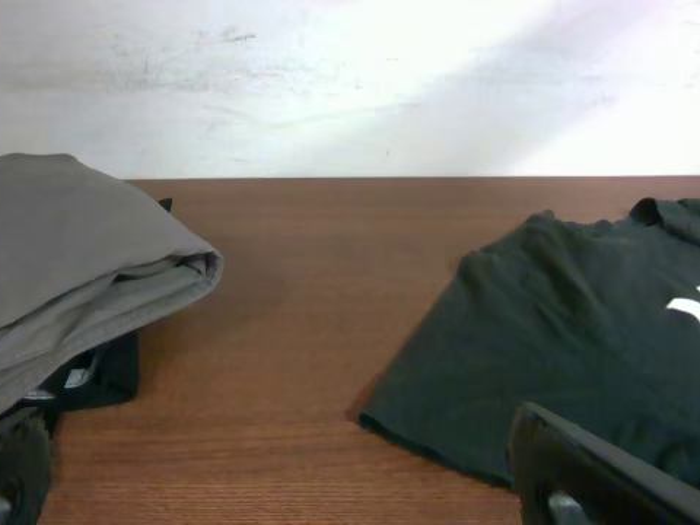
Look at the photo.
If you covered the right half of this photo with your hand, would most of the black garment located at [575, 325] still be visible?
no
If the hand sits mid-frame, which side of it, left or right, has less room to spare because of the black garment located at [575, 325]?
right
